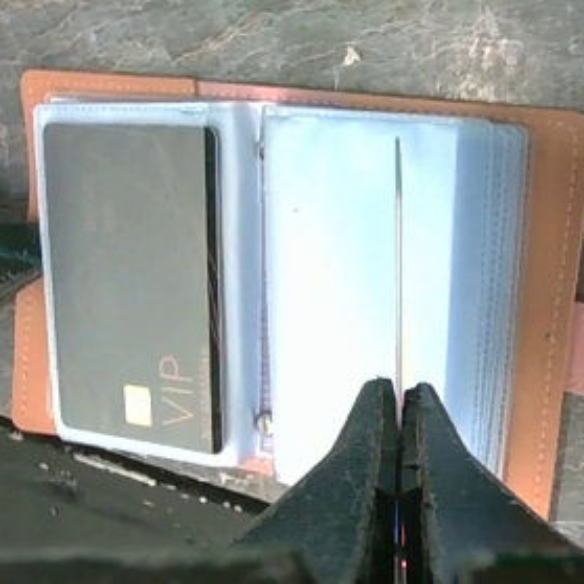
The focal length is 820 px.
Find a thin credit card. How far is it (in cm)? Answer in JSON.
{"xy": [128, 189], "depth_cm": 21.2}
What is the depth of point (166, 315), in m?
0.218
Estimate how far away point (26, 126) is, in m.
0.233
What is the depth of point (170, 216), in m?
0.210
